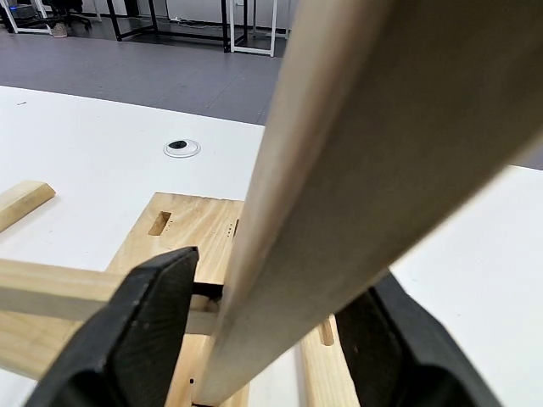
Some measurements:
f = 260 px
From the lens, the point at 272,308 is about 6.6 cm away.
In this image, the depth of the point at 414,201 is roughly 4.3 cm.
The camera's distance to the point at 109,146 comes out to 36.7 cm.
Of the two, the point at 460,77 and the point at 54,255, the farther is the point at 54,255.
